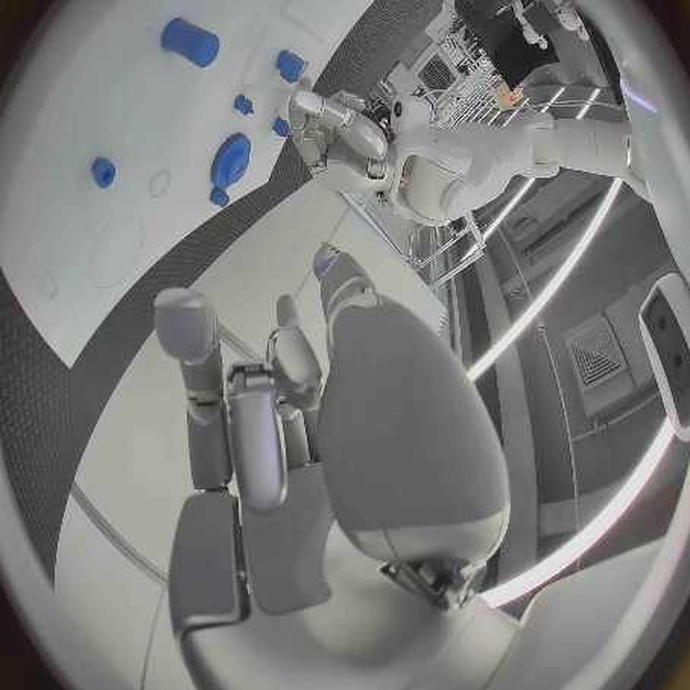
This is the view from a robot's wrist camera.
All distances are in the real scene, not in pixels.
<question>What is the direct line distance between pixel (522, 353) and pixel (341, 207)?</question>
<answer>2.70 m.</answer>
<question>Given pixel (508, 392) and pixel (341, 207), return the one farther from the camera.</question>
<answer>Pixel (508, 392).</answer>
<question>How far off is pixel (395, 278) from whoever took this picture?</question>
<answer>1.29 m.</answer>
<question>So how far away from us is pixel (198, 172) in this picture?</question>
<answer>0.16 m.</answer>
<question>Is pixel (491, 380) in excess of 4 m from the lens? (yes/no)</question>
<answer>No.</answer>
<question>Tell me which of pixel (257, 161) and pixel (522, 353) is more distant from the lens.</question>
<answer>Pixel (522, 353).</answer>
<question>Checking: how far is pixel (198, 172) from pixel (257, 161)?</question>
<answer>0.14 m.</answer>
